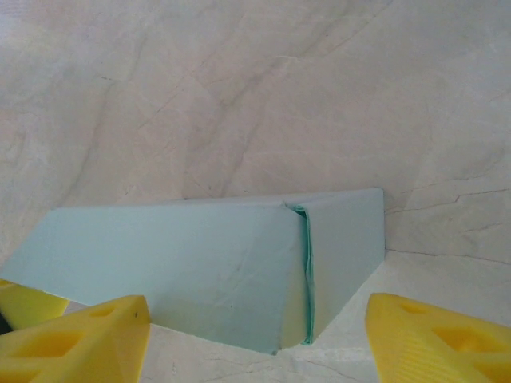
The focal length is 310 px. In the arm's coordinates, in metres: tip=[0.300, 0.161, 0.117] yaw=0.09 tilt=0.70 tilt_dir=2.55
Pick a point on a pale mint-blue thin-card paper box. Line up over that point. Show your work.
Pale mint-blue thin-card paper box: at (254, 273)
Where the gripper would land: (256, 310)
Offset right in the picture ≈ -0.002 m
Offset up in the picture ≈ 0.010 m
Picture right, in the arm's axes = (cos(yaw), sin(yaw)) = (cos(0.09), sin(0.09)) = (0.996, 0.090)
Picture up, in the arm's axes = (-sin(yaw), cos(yaw)) = (-0.090, 0.996)
Move = offset right × picture right + offset up × picture up = -0.002 × (0.996, 0.090) + 0.010 × (-0.090, 0.996) = (-0.003, 0.010) m
Goal = tip + move = (0.300, 0.161) + (-0.003, 0.010) = (0.297, 0.171) m
Distance to move = √((-0.003)² + 0.010²) = 0.010 m
Already lined up (within 0.02 m)? 0.010 < 0.02, so yes
